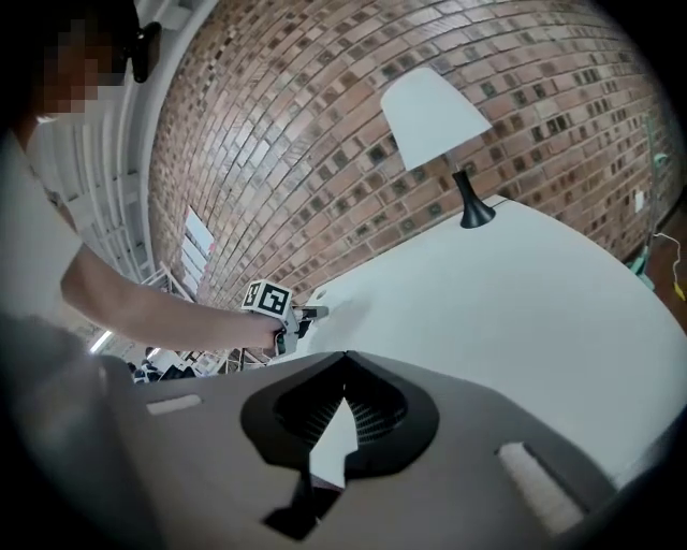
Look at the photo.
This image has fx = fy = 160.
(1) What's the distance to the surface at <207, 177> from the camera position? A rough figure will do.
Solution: 608 mm
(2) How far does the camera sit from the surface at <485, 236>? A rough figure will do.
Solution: 280 mm
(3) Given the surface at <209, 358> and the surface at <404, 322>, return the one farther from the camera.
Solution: The surface at <209, 358>
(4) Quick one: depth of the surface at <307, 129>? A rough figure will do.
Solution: 417 mm
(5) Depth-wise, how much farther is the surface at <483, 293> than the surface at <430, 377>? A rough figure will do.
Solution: 133 mm
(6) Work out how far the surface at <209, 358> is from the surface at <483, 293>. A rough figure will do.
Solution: 2556 mm
